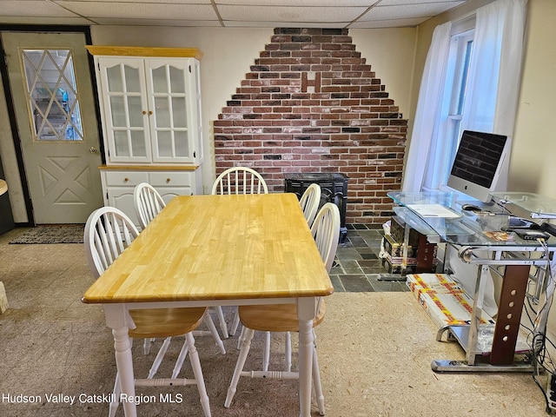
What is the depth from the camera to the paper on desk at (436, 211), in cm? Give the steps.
Edges: (406, 205), (460, 216)
Actual span across the view: about 31.1 cm
Span in pixels = sqrt((460 - 406)^2 + (216 - 205)^2) = 55 px
Focal length: about 370 px
Distance from the camera = focal length * actual span / span in pixels = 370 * 31.1 / 55 = 209.2 cm
